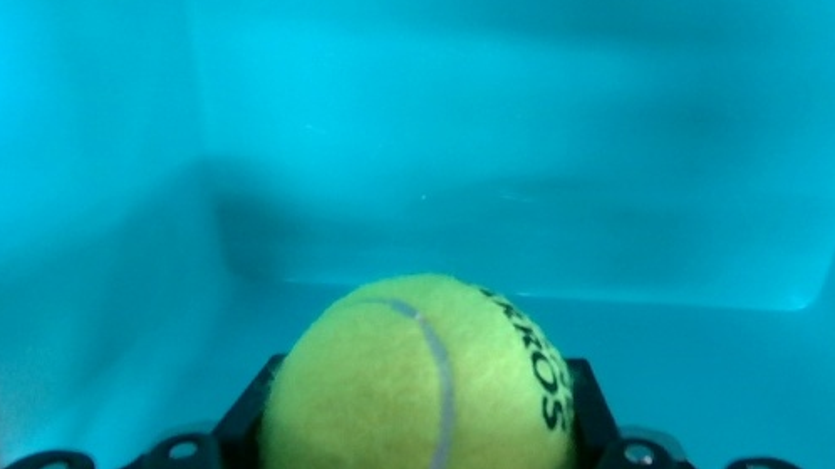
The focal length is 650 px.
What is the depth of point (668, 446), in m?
0.11
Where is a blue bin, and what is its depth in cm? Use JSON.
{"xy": [616, 36], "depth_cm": 20.0}
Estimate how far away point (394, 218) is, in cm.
23.0
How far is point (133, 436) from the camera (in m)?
0.18
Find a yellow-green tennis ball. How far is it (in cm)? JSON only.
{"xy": [418, 426], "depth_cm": 11.4}
